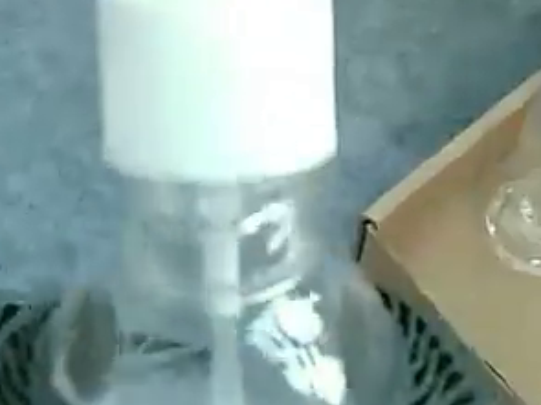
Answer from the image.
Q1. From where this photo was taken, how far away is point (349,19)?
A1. Roughly 33.4 centimetres.

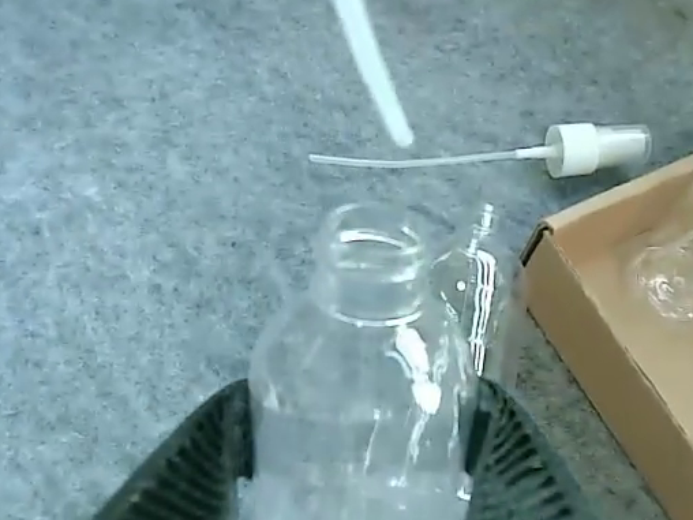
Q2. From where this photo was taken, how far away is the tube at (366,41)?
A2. Roughly 30.8 centimetres.

